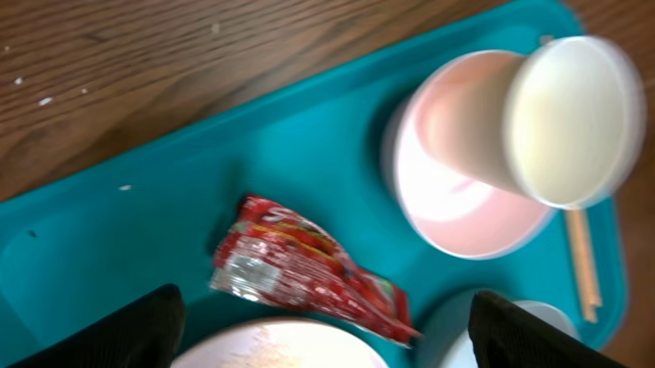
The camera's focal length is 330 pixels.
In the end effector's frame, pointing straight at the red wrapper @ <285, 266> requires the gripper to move down.
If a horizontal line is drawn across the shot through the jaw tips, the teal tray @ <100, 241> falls above it.
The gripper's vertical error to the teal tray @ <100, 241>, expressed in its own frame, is 4.1 centimetres down.
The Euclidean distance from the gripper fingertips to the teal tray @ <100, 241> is 16.2 centimetres.
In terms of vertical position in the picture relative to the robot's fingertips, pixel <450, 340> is further down.
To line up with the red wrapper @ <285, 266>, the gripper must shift left.
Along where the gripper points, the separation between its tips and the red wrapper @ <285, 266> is 8.7 centimetres.
